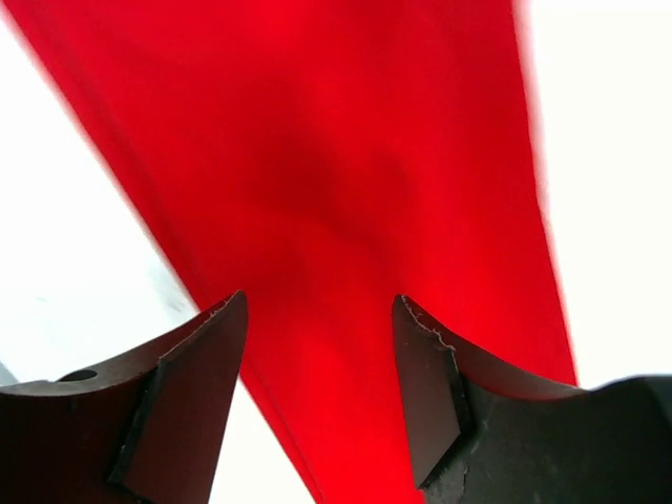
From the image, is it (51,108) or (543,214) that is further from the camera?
(543,214)

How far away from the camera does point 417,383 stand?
0.354 feet

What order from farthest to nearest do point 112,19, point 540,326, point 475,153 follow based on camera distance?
point 540,326, point 475,153, point 112,19

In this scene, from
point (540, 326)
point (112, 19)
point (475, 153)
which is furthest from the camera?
point (540, 326)

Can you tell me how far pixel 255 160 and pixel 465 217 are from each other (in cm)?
11.0

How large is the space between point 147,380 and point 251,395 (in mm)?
174

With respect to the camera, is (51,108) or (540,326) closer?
(51,108)

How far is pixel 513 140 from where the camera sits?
20.3cm

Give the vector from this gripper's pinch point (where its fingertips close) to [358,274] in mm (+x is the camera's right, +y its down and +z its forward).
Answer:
(18, -8, 67)

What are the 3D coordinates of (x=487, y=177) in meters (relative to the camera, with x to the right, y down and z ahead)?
(0.076, -0.041, 0.207)

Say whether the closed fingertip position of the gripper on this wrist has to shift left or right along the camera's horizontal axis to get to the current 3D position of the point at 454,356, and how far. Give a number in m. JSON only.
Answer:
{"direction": "right", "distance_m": 0.032}

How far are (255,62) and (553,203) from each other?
0.546ft

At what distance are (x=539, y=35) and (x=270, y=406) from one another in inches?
9.42

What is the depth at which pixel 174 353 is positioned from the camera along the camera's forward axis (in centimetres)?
8.9

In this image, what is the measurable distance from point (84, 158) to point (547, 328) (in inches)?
10.33

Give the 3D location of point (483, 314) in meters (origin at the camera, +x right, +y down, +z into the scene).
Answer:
(0.083, 0.032, 0.232)

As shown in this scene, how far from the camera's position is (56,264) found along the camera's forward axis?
0.670 ft

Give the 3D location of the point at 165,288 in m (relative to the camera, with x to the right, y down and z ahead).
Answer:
(-0.089, 0.016, 0.214)

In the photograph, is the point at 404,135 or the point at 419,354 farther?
the point at 404,135

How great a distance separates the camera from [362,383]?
23.9 cm

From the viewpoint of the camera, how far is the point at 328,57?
0.594 ft

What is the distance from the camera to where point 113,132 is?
0.606ft

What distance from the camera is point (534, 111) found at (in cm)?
20.2

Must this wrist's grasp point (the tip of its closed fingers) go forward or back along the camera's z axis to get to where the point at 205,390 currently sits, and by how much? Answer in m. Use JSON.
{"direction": "back", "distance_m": 0.050}

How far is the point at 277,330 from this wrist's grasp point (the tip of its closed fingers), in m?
0.08

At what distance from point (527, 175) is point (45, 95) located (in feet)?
0.76

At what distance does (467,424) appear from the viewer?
6.9 cm
